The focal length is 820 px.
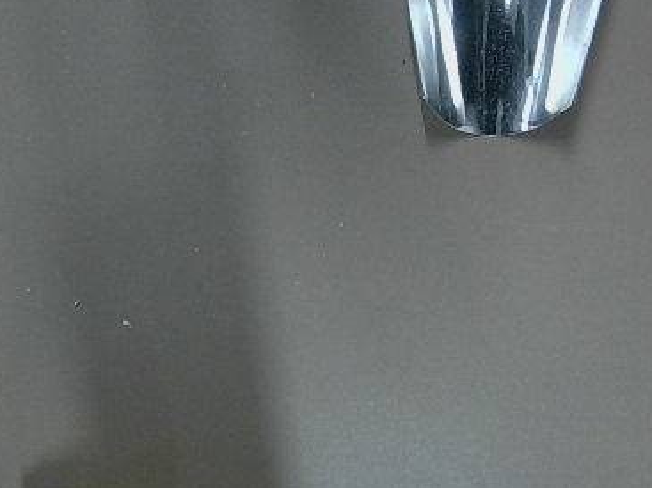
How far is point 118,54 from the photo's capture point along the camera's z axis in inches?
15.92

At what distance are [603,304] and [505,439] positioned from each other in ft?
0.262

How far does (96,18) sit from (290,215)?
135 millimetres

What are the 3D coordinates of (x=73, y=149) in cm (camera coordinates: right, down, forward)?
(-12.3, -4.6, 40.7)

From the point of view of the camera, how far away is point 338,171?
1.301 ft

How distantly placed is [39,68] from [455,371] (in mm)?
251

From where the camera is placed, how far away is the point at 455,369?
1.290 ft

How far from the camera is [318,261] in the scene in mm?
398

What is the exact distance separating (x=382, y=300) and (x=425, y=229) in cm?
4.0

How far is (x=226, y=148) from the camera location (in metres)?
0.401

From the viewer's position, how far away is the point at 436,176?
392 millimetres

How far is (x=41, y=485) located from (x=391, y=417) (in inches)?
6.93

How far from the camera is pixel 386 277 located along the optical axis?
395 mm

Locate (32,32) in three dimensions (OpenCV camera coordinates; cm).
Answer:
(-14.3, -10.4, 40.8)

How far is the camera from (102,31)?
1.328ft

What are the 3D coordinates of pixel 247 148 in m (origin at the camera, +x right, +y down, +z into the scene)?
(-0.038, -0.047, 0.400)

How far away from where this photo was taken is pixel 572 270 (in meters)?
0.388

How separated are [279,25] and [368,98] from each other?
2.19 inches
